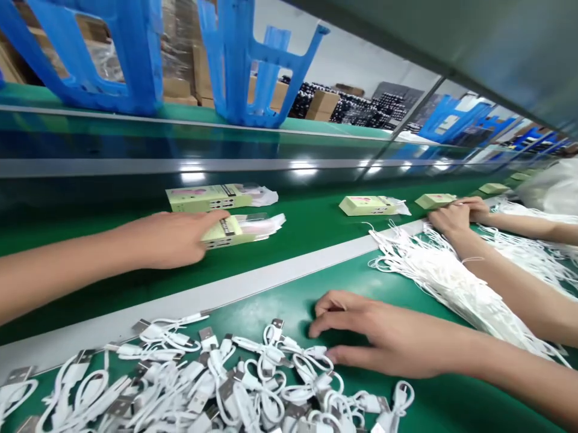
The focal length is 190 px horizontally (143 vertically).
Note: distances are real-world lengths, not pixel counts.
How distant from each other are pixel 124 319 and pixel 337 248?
0.328 meters

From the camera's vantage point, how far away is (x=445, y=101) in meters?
1.841

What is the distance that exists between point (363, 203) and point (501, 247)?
1.339 feet

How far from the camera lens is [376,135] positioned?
148.7 centimetres

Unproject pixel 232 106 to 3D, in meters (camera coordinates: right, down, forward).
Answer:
(-0.236, -0.608, 0.776)

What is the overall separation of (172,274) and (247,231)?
12.6 cm

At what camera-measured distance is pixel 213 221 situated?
249 millimetres

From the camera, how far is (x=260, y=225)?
315mm

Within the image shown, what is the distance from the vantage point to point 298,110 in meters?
4.175

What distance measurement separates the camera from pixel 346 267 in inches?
13.12

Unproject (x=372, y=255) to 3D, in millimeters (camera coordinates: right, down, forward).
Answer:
(159, 99, 370)

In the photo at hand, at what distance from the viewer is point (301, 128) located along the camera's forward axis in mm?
1146

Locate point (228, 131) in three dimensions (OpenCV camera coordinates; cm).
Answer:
(-28.9, -53.8, 88.2)

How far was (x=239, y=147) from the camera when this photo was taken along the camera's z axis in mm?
1023

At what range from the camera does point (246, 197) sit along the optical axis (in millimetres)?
378
